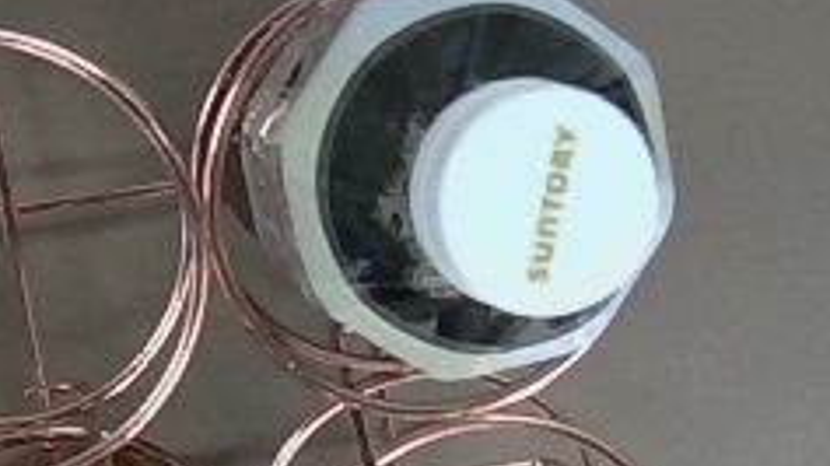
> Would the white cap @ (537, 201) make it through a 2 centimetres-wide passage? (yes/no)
no
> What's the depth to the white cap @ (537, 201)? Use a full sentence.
Along the camera's viewing axis, the white cap @ (537, 201) is 23.6 centimetres out.
